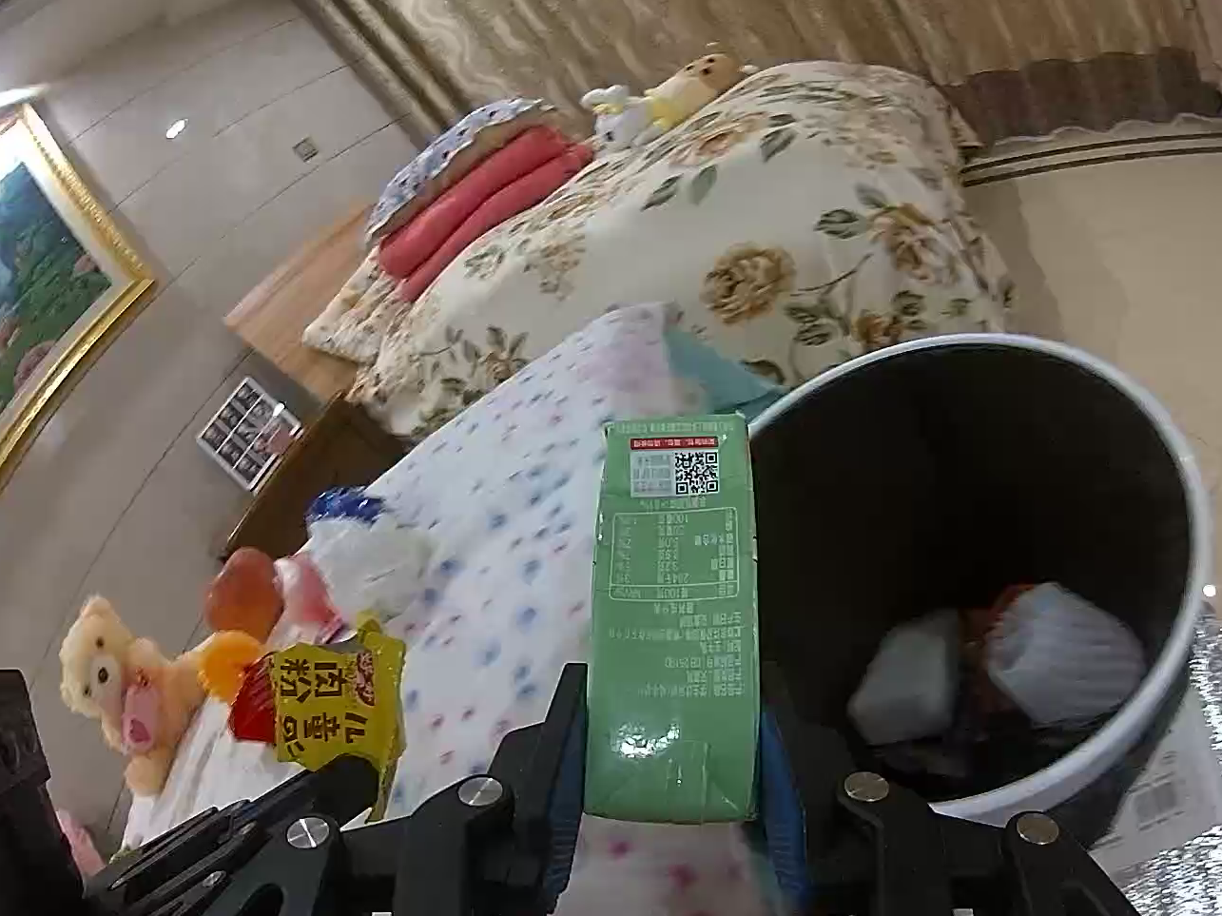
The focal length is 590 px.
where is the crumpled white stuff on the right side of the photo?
it's at the bottom of the dark bin with the white rim.
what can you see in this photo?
there's a green carton in a gripper, a bin with trash in it, a yellow wrapper, stuffed toys, a bed with floral bedding, pillows, a framed picture and curtains.
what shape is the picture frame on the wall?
rectangular, partly cut off
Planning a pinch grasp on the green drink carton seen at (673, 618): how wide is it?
I'd estimate 0.032m.
